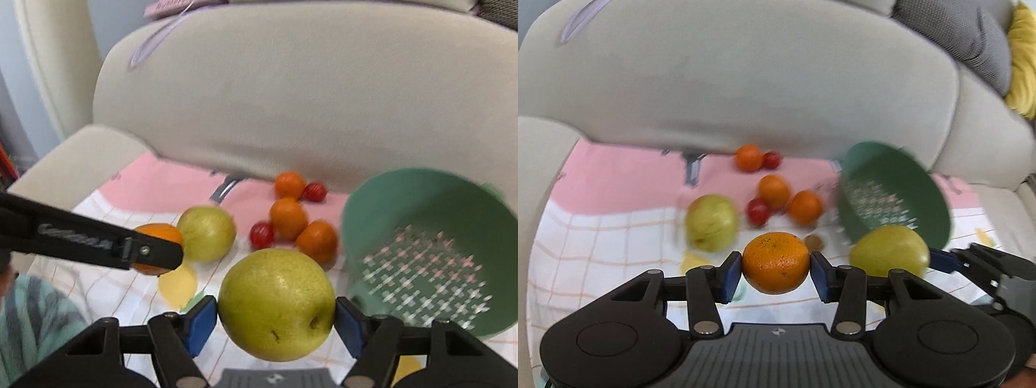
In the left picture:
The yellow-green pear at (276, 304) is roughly 5.3 cm across.
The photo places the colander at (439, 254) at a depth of 29.8 cm.
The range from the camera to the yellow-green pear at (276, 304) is 11.5 cm.
